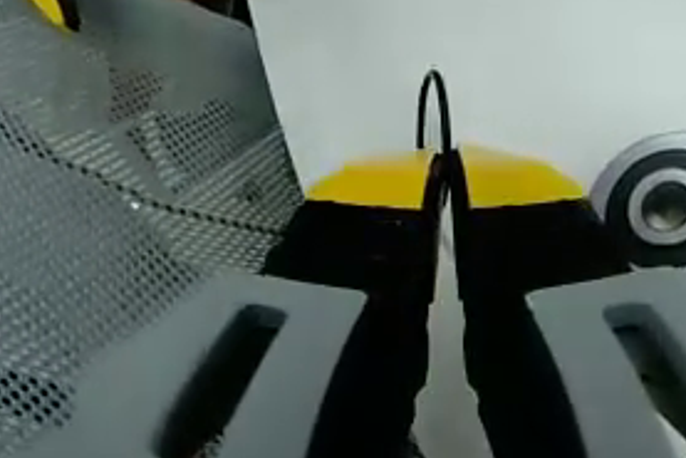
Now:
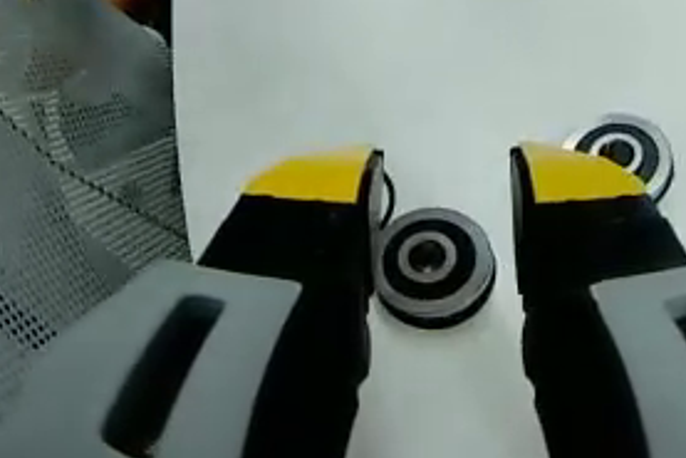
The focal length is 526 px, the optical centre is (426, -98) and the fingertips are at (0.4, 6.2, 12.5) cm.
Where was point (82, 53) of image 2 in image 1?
[167, 62]
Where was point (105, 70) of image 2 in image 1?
[195, 75]
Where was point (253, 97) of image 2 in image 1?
[352, 65]
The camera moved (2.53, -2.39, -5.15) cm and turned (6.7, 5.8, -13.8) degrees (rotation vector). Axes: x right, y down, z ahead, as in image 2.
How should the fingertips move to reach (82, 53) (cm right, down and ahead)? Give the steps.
In image 1: (167, 62)
Lens distortion: too large to triangulate
Estimated depth ≈ 23.7 cm
Right of the camera ≈ -19.0 cm
Down from the camera ≈ 8.3 cm
From the fingertips = (right, down, depth) − fingertips = (-19.0, 8.3, 23.7) − (0.4, 6.2, 12.5) = (-19.4, 2.1, 11.2) cm
Between the fingers? no
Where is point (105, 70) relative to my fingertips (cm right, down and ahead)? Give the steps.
In image 1: (195, 75)
Lens distortion: too large to triangulate
Estimated depth ≈ 24.4 cm
Right of the camera ≈ -18.0 cm
Down from the camera ≈ 9.4 cm
From the fingertips = (right, down, depth) − fingertips = (-18.0, 9.4, 24.4) − (0.4, 6.2, 12.5) = (-18.4, 3.2, 11.9) cm
Between the fingers? no
